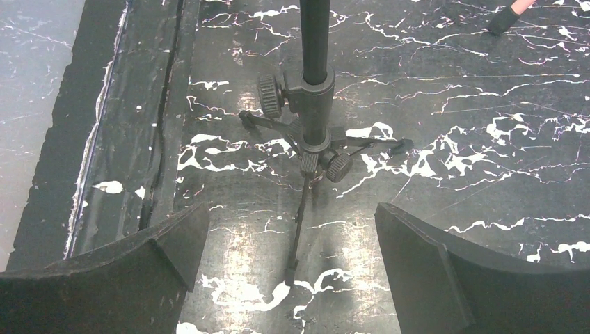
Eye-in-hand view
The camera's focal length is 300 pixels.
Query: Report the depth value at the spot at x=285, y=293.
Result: 260 mm
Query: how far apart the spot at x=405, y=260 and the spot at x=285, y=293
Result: 175 mm
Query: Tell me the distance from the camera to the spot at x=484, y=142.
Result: 293 mm
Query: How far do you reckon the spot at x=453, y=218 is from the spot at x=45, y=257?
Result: 380 mm
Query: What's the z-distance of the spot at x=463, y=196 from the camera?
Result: 278 mm
